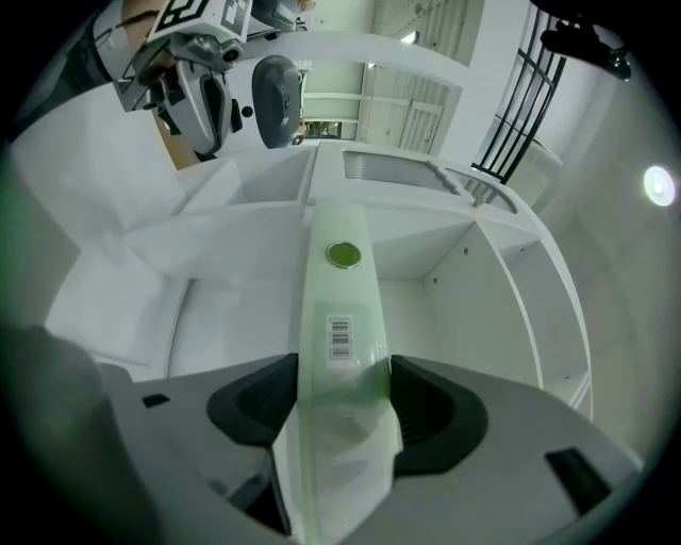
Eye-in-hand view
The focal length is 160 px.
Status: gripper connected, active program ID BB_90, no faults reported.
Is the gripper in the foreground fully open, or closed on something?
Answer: Closed on an object
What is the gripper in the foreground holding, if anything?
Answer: A pale green file binder or folder-like object
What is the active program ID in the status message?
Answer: The active program ID is BB_90.
Is the surface at 337,308 or is the surface at 230,278 the farther one from the camera? Format: JSON
Answer: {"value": "surface at 230,278"}
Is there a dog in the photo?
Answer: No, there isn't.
